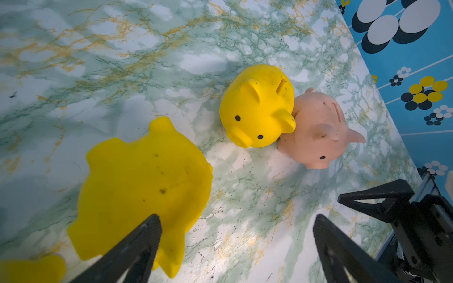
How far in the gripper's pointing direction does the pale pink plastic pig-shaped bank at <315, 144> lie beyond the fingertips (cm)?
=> about 13.1 cm
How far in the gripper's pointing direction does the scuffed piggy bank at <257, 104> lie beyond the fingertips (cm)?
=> about 11.7 cm
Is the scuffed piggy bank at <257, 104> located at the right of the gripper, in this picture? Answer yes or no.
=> yes
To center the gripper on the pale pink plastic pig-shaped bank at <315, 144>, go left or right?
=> right
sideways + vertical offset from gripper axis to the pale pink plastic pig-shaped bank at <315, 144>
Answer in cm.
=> right: 11.5 cm, down: 2.7 cm
